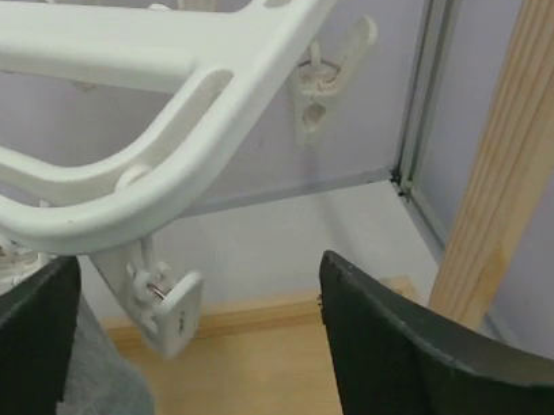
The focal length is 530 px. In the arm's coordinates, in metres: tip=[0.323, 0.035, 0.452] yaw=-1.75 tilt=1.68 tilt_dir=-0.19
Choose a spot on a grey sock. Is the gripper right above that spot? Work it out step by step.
Grey sock: at (105, 412)
Where the gripper would land: (197, 261)
Gap right in the picture ≈ -0.051 m
Gap up in the picture ≈ 0.001 m
Picture right, in the arm's axes = (cos(yaw), sin(yaw)) = (cos(-1.75), sin(-1.75)) = (-0.178, -0.984)
Picture up, in the arm's axes = (-sin(yaw), cos(yaw)) = (0.984, -0.178)
Move = gap right × picture right + gap up × picture up = -0.051 × (-0.178, -0.984) + 0.001 × (0.984, -0.178) = (0.010, 0.050) m
New position = tip + move = (0.323, 0.035) + (0.010, 0.050) = (0.333, 0.085) m
Distance to move = √(0.010² + 0.050²) = 0.051 m
Lined up (within 0.02 m)? 0.051 ≥ 0.02, so no
